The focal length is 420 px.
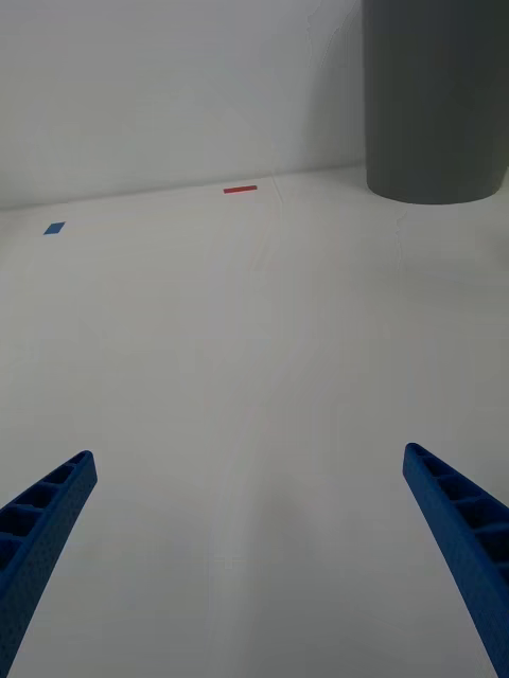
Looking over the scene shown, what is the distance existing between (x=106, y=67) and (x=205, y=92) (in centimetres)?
12.0

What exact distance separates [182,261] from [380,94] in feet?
0.887

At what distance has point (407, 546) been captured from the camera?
169mm

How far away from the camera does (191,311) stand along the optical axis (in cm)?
32.9

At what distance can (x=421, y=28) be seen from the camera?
0.365 meters

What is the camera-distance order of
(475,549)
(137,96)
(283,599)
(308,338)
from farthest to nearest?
(137,96) → (308,338) → (283,599) → (475,549)

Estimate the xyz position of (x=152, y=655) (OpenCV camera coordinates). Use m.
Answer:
(-0.036, 0.113, 0.148)

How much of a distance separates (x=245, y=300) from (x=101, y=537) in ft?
0.664

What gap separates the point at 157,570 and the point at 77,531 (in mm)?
45

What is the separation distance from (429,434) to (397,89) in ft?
1.187

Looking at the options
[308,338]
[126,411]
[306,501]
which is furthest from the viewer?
[308,338]

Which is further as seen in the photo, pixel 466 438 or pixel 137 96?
pixel 137 96

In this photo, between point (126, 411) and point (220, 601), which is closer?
point (220, 601)

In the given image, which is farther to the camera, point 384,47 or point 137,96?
point 137,96

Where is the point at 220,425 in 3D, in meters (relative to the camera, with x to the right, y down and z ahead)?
(-0.018, 0.047, 0.232)

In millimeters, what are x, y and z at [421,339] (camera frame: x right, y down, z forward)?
(111, -1, 274)

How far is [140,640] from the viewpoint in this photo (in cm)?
15.2

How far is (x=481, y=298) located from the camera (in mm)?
305

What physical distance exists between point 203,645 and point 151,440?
0.104 metres

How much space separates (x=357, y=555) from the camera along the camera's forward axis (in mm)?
168

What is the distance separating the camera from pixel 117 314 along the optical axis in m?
0.339

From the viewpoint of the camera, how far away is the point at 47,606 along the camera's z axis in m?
0.165

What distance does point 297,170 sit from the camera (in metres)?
0.594
